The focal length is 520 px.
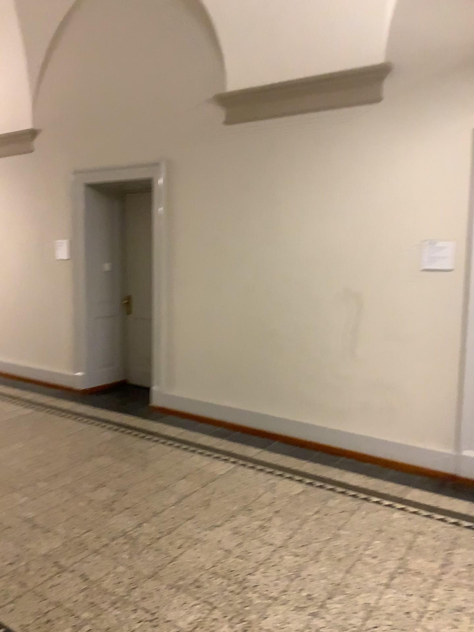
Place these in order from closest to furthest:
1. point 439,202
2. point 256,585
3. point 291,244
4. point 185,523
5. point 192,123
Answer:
point 256,585 → point 185,523 → point 439,202 → point 291,244 → point 192,123

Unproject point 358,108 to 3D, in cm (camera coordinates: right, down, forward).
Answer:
(94, -155, 404)

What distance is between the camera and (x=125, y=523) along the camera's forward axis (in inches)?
120

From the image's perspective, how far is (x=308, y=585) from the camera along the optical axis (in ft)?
8.29

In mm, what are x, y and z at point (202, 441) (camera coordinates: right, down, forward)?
(-282, 1115, 4395)

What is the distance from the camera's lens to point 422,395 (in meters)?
3.92

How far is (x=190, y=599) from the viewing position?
7.89ft

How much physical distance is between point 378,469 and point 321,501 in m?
0.74

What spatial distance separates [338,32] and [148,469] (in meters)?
3.61

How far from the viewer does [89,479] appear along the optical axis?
3.64m

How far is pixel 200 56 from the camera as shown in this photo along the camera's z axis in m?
4.87

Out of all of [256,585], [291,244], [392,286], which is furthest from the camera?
[291,244]

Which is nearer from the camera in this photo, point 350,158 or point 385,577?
point 385,577

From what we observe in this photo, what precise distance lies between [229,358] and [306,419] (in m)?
0.92

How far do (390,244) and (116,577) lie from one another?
2.89 meters

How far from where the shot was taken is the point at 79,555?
2.73m

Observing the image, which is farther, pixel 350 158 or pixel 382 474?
pixel 350 158

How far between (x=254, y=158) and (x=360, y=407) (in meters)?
2.31

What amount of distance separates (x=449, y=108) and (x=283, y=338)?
2.17 metres

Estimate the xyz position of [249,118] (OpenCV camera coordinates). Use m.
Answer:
(0.12, -1.67, 4.59)

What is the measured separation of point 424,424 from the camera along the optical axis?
3.93 metres

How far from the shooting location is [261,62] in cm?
447
